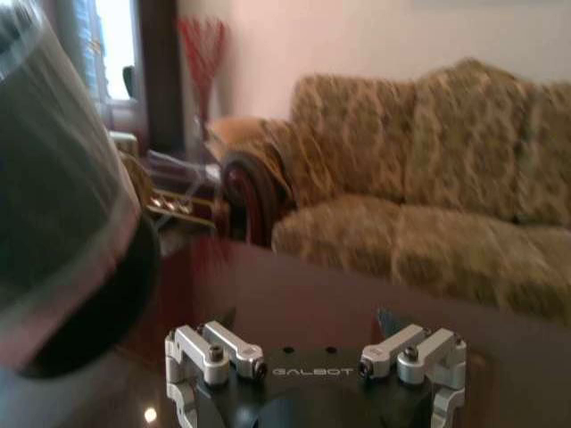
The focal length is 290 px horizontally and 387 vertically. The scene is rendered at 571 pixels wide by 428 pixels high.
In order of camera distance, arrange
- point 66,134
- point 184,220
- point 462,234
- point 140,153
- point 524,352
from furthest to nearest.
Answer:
point 140,153 → point 184,220 → point 462,234 → point 524,352 → point 66,134

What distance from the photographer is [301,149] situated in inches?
60.41

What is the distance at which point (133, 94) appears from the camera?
2.335 m

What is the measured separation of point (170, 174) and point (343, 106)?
1103 millimetres

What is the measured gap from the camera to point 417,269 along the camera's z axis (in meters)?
1.142

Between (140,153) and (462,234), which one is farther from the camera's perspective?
(140,153)

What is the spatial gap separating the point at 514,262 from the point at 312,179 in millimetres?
894

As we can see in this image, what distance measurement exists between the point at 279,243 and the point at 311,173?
356mm

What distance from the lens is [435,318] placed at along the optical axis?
69.5 centimetres

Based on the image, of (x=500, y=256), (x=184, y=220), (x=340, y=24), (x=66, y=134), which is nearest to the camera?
(x=66, y=134)

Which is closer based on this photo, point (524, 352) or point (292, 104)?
point (524, 352)

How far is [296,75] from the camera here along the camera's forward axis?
7.158 ft

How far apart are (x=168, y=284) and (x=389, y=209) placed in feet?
3.915

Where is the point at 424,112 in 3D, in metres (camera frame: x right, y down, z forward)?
(0.782, -0.454, 1.668)

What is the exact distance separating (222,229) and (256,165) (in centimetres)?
37.5

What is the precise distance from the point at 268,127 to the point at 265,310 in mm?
994

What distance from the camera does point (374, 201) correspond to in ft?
5.453

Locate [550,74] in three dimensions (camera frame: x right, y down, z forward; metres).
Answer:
(1.486, -0.608, 1.639)

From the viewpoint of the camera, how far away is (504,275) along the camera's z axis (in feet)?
3.391

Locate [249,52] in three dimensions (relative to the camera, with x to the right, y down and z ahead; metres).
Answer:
(-0.313, -0.990, 2.307)

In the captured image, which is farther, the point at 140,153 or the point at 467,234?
the point at 140,153

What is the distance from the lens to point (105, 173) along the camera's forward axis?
1.139ft

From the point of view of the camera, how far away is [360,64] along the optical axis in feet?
6.601
